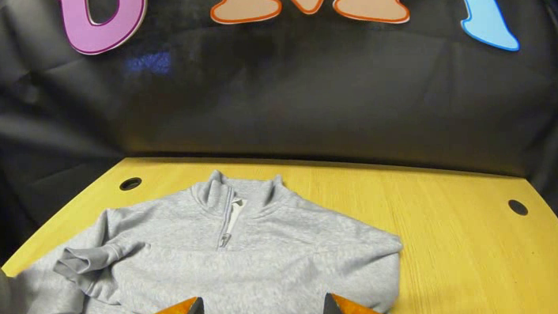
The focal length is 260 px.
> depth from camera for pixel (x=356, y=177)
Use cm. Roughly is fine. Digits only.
50
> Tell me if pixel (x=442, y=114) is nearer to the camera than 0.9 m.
yes
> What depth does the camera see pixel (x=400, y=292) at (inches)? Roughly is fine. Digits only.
9
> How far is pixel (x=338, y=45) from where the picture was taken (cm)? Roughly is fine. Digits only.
43
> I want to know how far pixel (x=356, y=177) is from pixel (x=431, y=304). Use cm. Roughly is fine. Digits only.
32
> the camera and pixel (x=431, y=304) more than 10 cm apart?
yes
